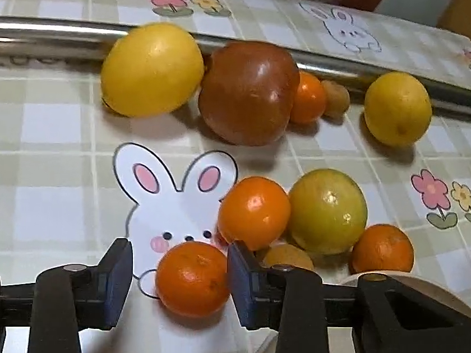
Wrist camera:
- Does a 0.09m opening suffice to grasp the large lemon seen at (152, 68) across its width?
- Yep
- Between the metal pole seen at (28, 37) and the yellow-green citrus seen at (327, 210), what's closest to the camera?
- It looks like the yellow-green citrus is nearer.
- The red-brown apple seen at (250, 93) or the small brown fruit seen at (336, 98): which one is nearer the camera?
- I'd say the red-brown apple.
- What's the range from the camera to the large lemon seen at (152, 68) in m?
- The camera is 0.222m from the large lemon seen at (152, 68).
